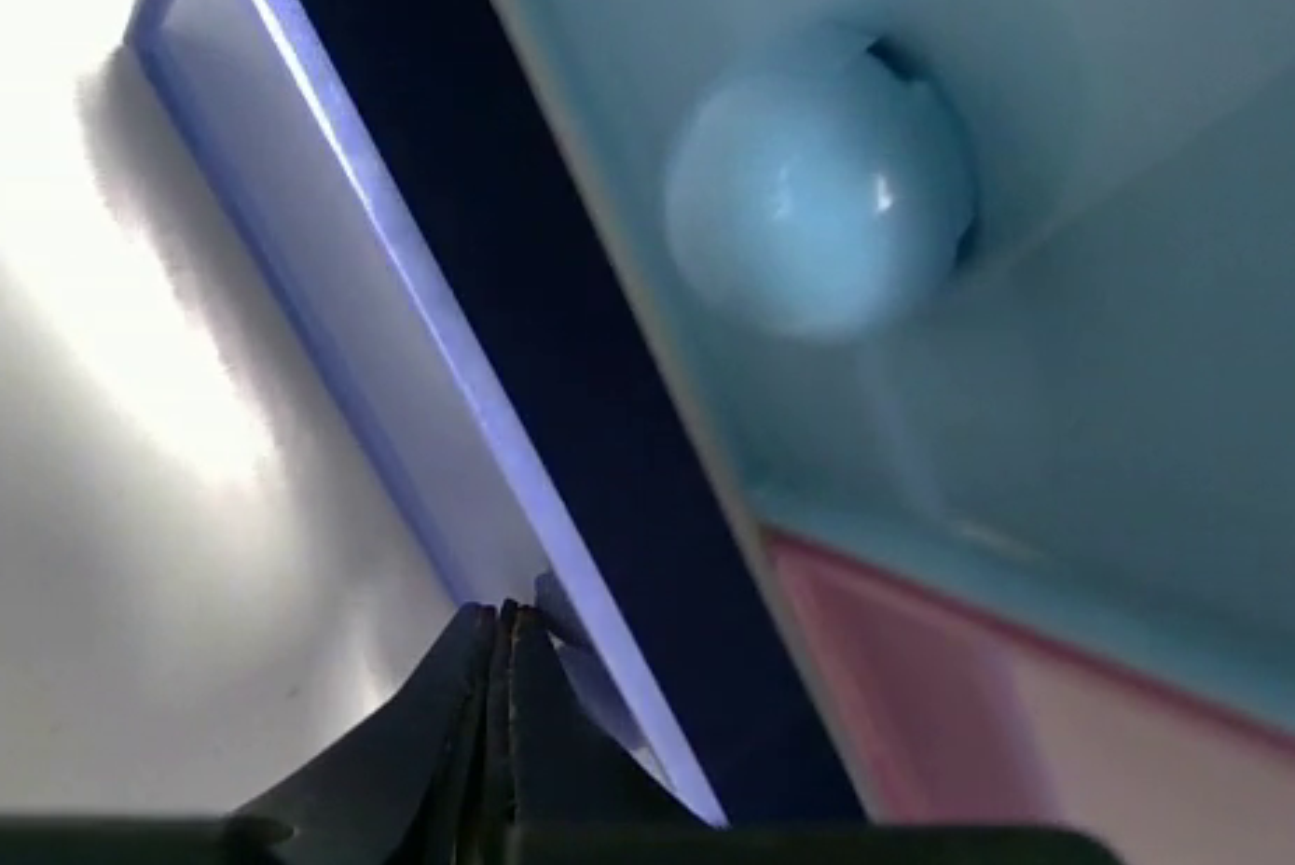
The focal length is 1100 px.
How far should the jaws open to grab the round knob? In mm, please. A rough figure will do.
To grasp the round knob, the gripper must open about 19 mm.
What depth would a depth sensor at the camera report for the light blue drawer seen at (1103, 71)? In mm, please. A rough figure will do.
The depth at the light blue drawer seen at (1103, 71) is 55 mm.
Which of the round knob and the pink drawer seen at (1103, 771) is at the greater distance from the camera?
Between the round knob and the pink drawer seen at (1103, 771), the more distant from the lens is the pink drawer.
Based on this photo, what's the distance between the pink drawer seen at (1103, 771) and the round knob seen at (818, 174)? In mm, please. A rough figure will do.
The round knob lies at a distance from the pink drawer seen at (1103, 771) of about 54 mm.
